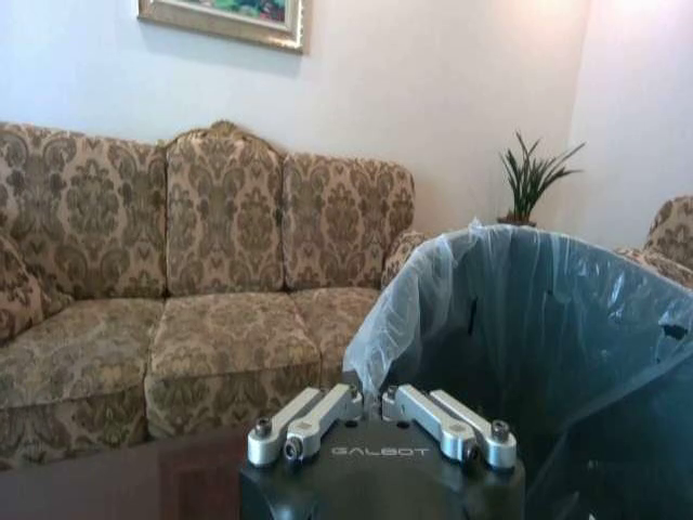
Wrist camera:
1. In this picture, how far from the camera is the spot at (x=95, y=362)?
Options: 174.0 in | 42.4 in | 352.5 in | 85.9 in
42.4 in
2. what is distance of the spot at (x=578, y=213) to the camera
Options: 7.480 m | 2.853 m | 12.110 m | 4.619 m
2.853 m
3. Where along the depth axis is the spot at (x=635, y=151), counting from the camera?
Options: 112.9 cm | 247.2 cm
247.2 cm
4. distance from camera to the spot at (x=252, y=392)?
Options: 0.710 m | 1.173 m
1.173 m
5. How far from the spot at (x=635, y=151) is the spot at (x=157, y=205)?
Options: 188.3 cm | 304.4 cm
304.4 cm
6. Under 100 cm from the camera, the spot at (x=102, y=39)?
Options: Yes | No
No
